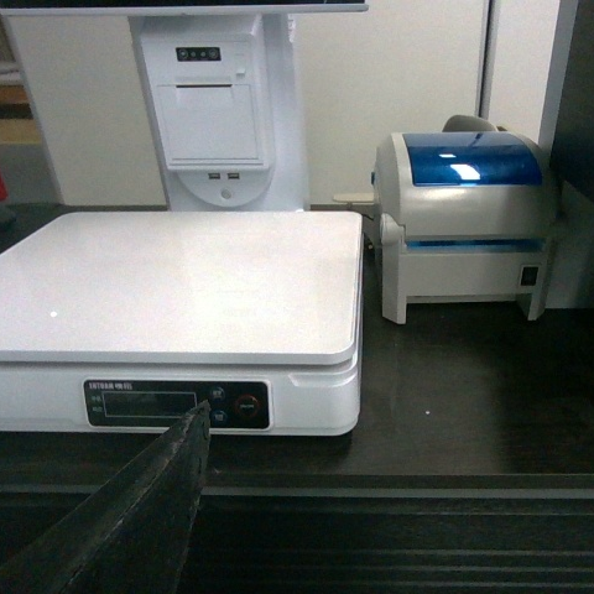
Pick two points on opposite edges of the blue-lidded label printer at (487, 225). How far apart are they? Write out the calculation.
Physical span ≈ 17.1 cm
Edges: (378, 229), (554, 223)
Apparent span = √((554 - 378)² + (229 - 223)²) = 176 px
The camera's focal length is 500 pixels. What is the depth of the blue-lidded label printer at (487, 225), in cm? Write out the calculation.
Distance from the camera = focal length · physical span / apparent span = 500 · 17.1 / 176 = 48.6 cm
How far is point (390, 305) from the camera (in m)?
0.531
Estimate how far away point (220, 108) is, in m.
0.562
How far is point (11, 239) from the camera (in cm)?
75.4
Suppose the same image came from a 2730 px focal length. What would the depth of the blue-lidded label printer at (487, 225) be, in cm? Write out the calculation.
Distance from the camera = focal length · physical span / apparent span = 2730 · 17.1 / 176 = 265.2 cm
